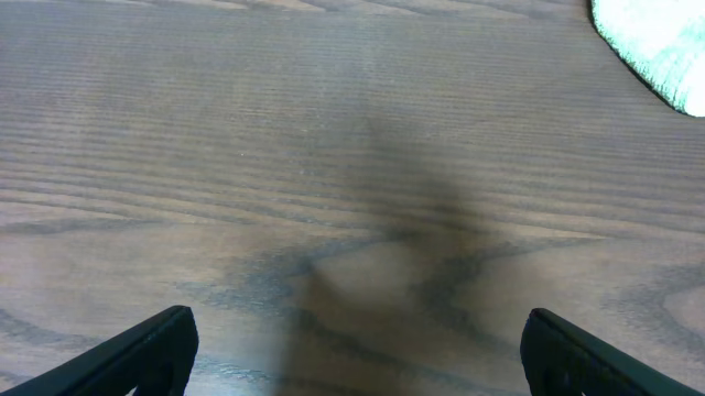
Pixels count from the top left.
The lateral shift required before the jaws line up with the green cloth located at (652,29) is 22.2 cm right.
The approach depth from the fingertips to the green cloth is about 22.2 cm.
To bring the jaws onto the green cloth vertically in the wrist view, the gripper should travel 7.0 cm up.
